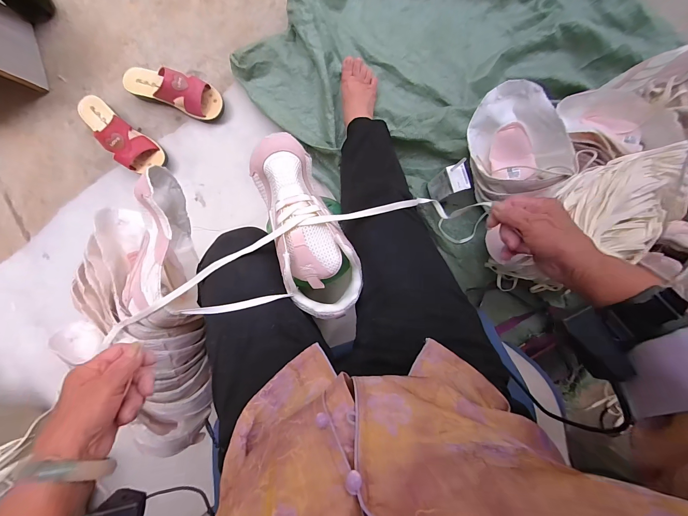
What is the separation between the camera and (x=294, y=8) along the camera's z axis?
2.083 feet

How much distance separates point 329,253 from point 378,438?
0.209m

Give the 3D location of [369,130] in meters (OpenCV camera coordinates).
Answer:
(0.049, -0.242, 0.550)

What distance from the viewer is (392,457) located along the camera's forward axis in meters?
0.204

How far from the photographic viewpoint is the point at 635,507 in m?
0.148

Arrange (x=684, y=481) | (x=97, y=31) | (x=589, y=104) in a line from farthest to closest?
(x=97, y=31), (x=589, y=104), (x=684, y=481)

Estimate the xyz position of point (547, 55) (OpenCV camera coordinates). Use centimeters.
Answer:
(49.2, -48.9, 70.2)

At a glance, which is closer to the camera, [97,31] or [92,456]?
[92,456]

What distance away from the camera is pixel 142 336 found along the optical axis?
1.341 feet

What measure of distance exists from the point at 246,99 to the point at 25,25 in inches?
21.25

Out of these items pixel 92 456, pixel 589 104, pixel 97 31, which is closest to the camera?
pixel 92 456

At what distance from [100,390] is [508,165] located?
741mm

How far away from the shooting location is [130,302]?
0.385m

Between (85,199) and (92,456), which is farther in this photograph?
(85,199)

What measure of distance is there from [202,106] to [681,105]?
958 millimetres

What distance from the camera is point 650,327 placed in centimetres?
25.4

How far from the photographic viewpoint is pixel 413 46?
71.9 cm

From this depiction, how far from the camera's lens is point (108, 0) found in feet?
2.244

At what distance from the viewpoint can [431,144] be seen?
0.664 metres

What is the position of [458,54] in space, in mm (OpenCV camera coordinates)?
(281, -498, 711)

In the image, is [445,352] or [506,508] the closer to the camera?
[506,508]

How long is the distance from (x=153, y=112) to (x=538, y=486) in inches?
36.12

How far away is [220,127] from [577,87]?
842mm
